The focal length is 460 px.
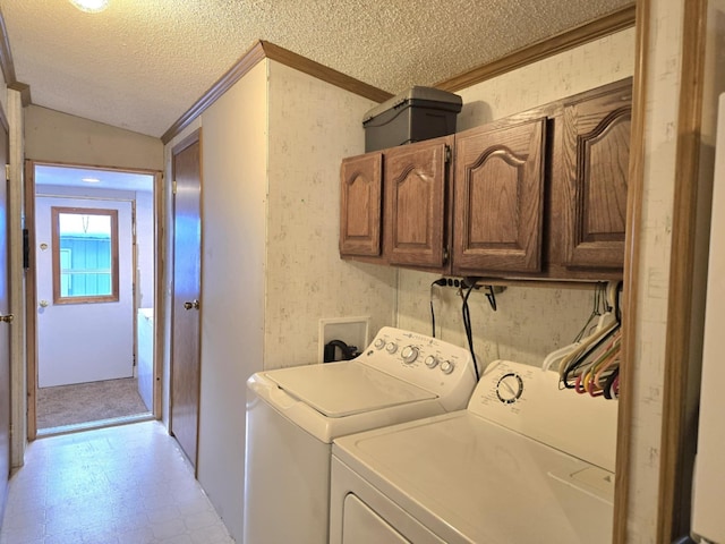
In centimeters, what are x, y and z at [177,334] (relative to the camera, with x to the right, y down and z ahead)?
(-126, 43, 314)

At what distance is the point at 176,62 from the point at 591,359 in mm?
2118

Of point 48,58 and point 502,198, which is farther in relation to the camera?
point 48,58

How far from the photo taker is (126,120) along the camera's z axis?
310 centimetres

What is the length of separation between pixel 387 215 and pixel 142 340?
331cm

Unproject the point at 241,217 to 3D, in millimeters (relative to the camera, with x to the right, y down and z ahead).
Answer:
(-551, -251, 2100)

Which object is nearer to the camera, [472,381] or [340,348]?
[472,381]

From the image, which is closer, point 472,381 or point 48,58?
point 472,381

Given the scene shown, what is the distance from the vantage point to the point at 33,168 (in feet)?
9.75

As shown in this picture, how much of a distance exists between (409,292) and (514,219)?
98cm

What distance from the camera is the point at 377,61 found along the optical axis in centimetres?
190

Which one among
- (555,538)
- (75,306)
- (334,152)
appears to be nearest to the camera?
(555,538)

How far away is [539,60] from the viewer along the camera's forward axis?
5.44ft

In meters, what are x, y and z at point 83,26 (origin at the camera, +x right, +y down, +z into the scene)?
(-1.15, -1.01, 1.89)

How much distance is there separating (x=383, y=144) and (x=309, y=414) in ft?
3.70

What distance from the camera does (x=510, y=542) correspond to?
871 mm

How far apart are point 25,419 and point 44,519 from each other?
87 cm

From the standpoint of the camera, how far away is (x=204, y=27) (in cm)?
177

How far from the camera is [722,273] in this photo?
572 mm

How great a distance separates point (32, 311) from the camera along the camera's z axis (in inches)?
121

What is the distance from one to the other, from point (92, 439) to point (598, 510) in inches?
131

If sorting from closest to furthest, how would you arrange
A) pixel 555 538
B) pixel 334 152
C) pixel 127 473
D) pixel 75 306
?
pixel 555 538, pixel 334 152, pixel 127 473, pixel 75 306

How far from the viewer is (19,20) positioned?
6.22ft
